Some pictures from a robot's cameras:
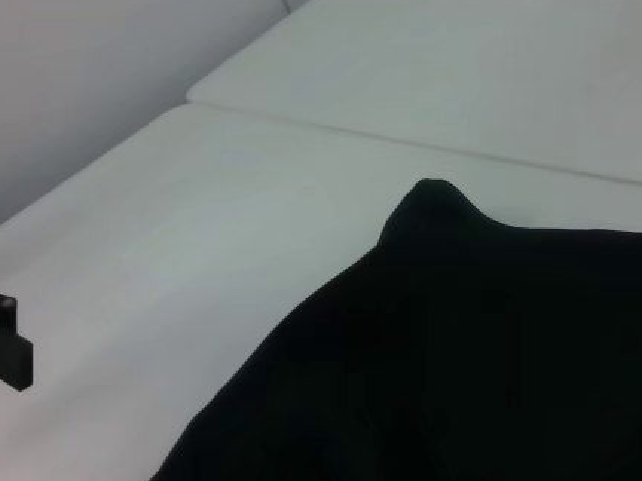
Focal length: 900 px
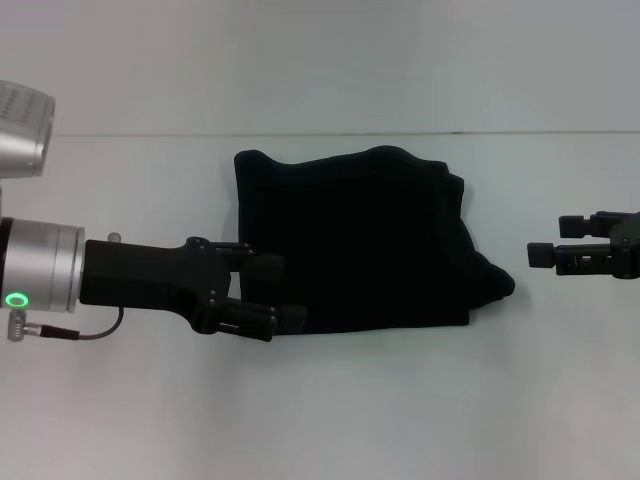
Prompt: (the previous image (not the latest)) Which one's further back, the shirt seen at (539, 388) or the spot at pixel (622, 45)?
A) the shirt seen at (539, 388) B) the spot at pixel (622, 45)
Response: B)

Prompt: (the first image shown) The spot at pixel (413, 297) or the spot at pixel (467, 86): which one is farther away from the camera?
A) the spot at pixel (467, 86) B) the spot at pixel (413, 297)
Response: A)

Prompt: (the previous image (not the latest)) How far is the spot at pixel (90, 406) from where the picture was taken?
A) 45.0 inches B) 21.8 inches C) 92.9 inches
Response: B)

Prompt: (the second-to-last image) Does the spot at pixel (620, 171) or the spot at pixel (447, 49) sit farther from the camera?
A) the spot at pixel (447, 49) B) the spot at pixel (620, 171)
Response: A)

